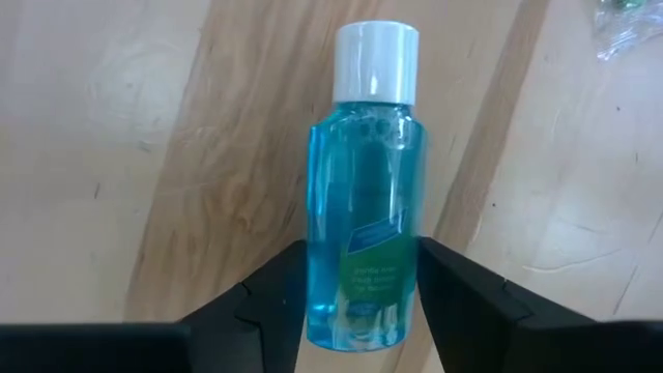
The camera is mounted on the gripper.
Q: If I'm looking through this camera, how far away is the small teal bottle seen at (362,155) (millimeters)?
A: Around 78 mm.
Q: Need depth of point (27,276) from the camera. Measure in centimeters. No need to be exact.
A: Approximately 9 cm.
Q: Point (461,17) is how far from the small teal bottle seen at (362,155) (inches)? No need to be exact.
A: About 2 in.
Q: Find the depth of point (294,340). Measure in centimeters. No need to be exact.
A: Its depth is about 8 cm.
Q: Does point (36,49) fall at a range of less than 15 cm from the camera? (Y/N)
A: Y.
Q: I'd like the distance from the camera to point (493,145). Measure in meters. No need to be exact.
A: It's about 0.10 m away.
